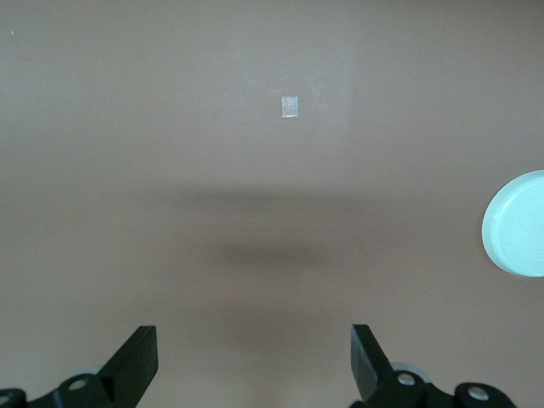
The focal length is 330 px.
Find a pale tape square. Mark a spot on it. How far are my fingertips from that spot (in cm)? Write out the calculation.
Where the fingertips would meet: at (253, 332), depth ≈ 16.4 cm
Pale tape square: at (290, 106), depth ≈ 50.1 cm
Forward = object depth − fingertip depth = 50.1 − 16.4 = 33.7 cm
Right of the fingertips ≈ 3.4 cm
Down from the fingertips ≈ -21.6 cm
Straight-line distance = √(forward² + right² + down²) = √(33.7² + 3.4² + (-21.6)²) = 40.2 cm
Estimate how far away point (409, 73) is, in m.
0.486
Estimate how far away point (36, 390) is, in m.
0.624
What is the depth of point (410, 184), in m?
0.522
